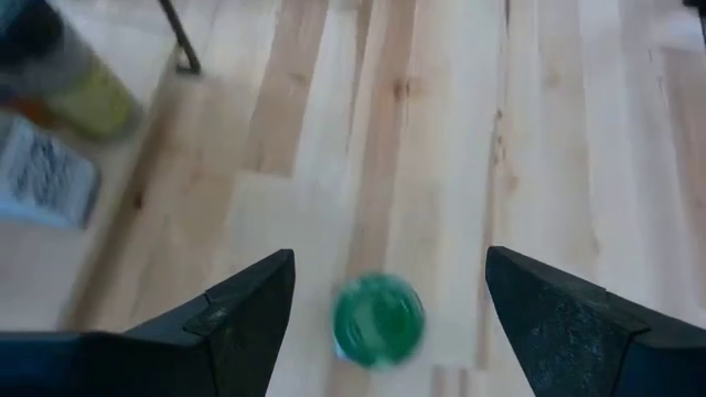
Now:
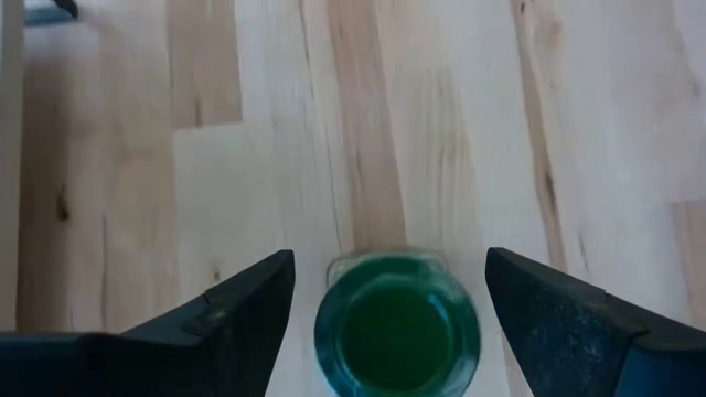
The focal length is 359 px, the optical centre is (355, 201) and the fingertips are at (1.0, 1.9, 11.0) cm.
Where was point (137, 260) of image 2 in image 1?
[180, 255]
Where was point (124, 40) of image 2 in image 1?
[225, 98]
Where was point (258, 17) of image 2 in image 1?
[323, 109]
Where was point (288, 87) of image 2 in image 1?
[328, 166]
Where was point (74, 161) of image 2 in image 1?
[160, 168]
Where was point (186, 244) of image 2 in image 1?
[222, 252]
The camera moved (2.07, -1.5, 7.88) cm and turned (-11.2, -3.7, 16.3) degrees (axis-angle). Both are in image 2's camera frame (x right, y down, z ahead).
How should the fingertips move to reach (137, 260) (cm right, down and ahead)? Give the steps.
In image 1: (180, 255)
Lens distortion: small
Without the rotation = (180, 255) rotated by (11.2, 3.7, -16.3) degrees = (222, 226)
Shift in x = 222 - 137 = 85 px
Pixels from centre = 222 - 355 = -133 px
Depth = (focal length * move right - pixels from centre * move ahead) / shift = (359 * 2.07 - (-133) * 7.88) / 85 = (743.13 - (-1048.04)) / 85 = 1791.17 / 85 = 21.1 cm
Right of the camera ~ -13.0 cm
Down from the camera ~ 3.5 cm
From the fingertips = (right, down, depth) - fingertips = (-13.0, 3.5, 21.1) - (1.0, 1.9, 11.0) = (-14.0, 1.6, 10.1) cm
If I closed now, would that point be between the fingertips? no
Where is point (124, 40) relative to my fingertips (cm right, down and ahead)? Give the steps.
In image 1: (225, 98)
Lens distortion: small
Without the rotation = (225, 98) rotated by (11.2, 3.7, -16.3) degrees = (208, 62)
Shift in x = 208 - 124 = 84 px
Pixels from centre = 208 - 355 = -147 px
Depth = (focal length * move right - pixels from centre * move ahead) / shift = (359 * 2.07 - (-147) * 7.88) / 84 = (743.13 - (-1158.36)) / 84 = 1901.49 / 84 = 22.6 cm
Right of the camera ~ -14.8 cm
Down from the camera ~ -10.3 cm
From the fingertips = (right, down, depth) - fingertips = (-14.8, -10.3, 22.6) - (1.0, 1.9, 11.0) = (-15.8, -12.2, 11.6) cm
If I closed now, would that point be between the fingertips? no
